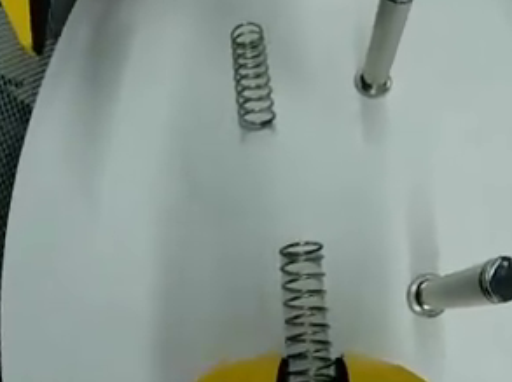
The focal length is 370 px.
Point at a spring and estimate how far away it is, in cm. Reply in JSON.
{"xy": [303, 299], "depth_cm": 13.0}
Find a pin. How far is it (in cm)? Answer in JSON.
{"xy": [469, 285], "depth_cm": 8.4}
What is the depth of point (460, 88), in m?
0.162
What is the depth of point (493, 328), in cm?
12.5
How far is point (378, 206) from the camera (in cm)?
14.2
